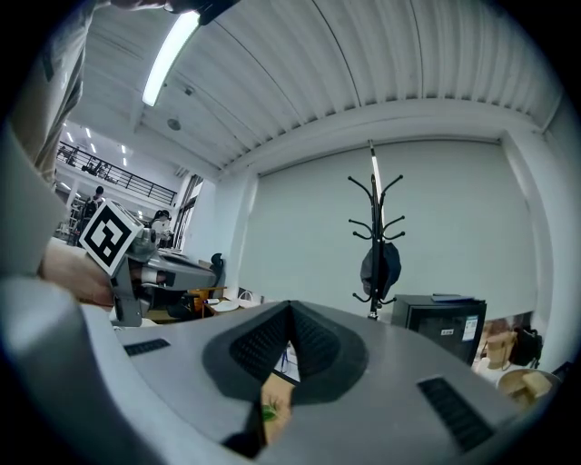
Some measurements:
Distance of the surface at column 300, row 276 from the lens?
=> 54in
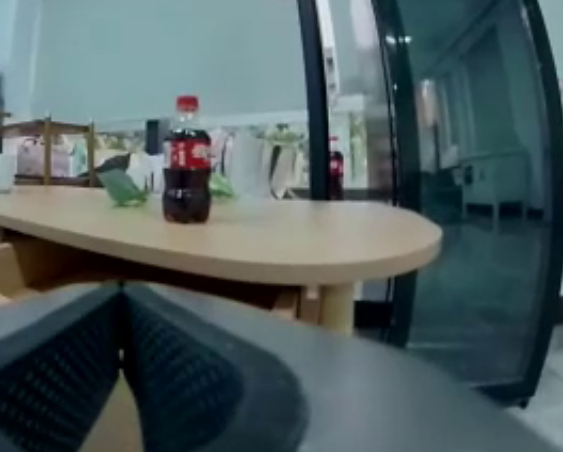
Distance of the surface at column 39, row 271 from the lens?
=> 14in
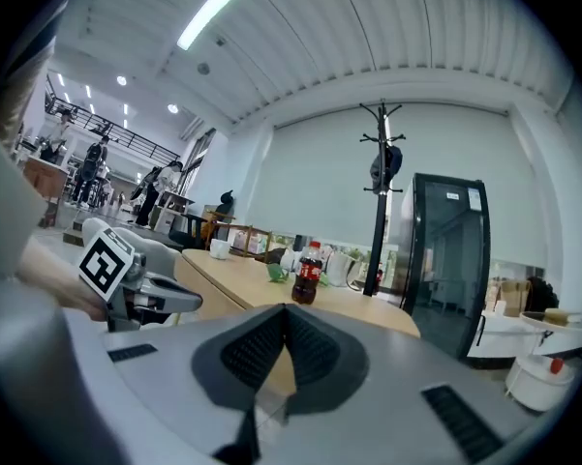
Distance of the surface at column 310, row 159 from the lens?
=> 66in
